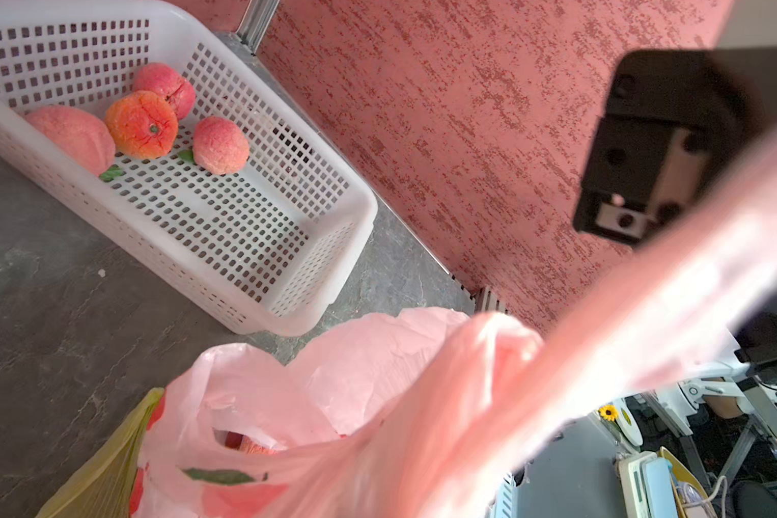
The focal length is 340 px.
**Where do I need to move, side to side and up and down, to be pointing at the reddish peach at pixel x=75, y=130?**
11.1 in to the left / 1.3 in up

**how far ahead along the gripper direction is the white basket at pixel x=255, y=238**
approximately 13.1 in

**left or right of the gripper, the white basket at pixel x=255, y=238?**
left

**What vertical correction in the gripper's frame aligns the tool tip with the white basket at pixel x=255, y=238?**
4.4 in down

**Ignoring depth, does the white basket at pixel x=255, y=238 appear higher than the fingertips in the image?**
yes

